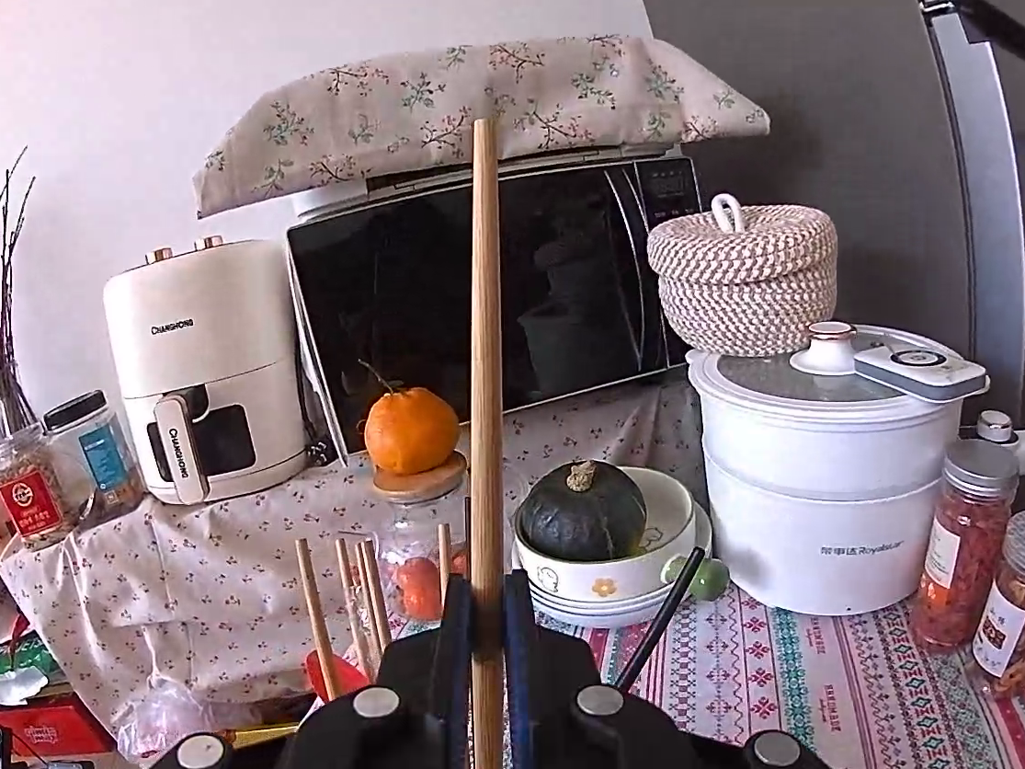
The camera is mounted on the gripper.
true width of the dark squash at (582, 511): 102 mm
